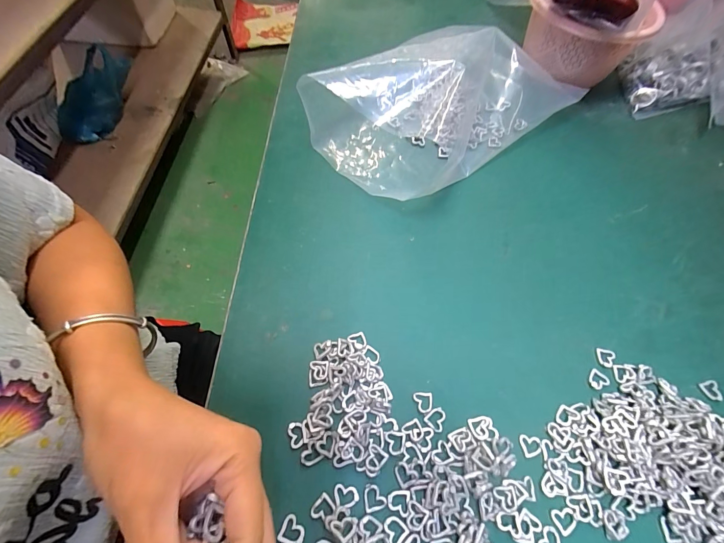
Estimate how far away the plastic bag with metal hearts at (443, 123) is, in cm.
35.0
